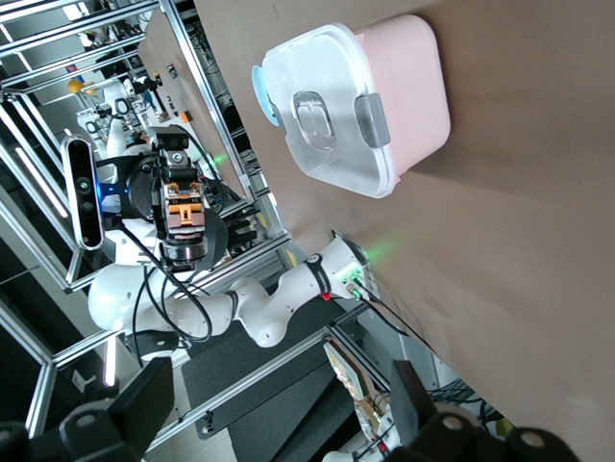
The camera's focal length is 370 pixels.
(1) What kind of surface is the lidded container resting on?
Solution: It is resting on a plain brown tabletop.
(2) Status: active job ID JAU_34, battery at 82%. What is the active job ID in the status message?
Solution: The active job ID is JAU_34.
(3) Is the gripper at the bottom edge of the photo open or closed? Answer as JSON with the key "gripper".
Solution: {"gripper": "open"}
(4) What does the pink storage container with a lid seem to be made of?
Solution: It seems to be made of plastic.
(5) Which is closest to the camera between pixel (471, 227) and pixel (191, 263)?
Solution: pixel (191, 263)
